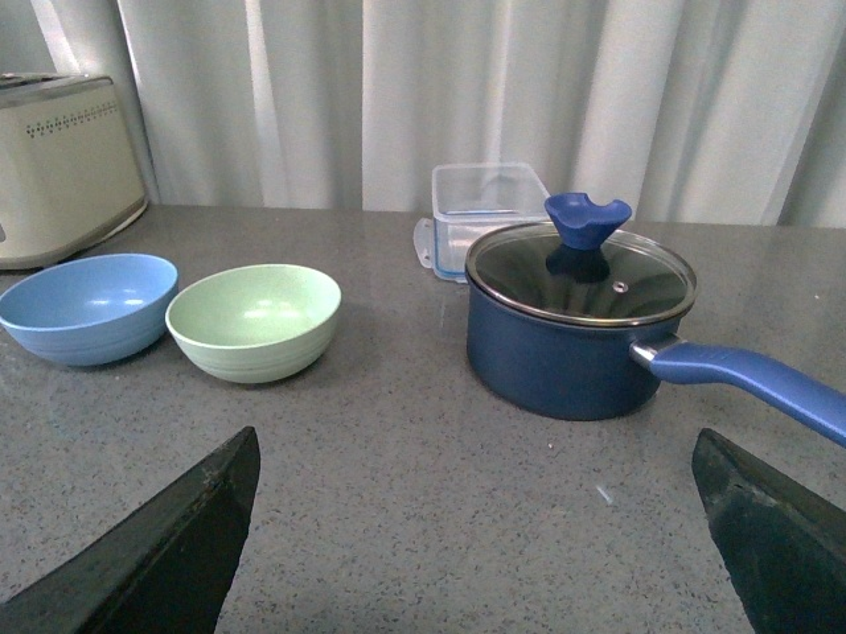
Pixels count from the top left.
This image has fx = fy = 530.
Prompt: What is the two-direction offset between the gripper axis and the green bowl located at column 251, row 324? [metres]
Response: It's 0.163 metres left and 0.167 metres down in the gripper's frame.

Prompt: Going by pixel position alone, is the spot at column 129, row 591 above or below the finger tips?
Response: In the picture, the spot at column 129, row 591 is below the finger tips.

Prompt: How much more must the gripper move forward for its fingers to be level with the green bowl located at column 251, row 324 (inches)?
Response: 13.1 inches ahead.

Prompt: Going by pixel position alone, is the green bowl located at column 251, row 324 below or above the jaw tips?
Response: In the picture, the green bowl located at column 251, row 324 is above the jaw tips.

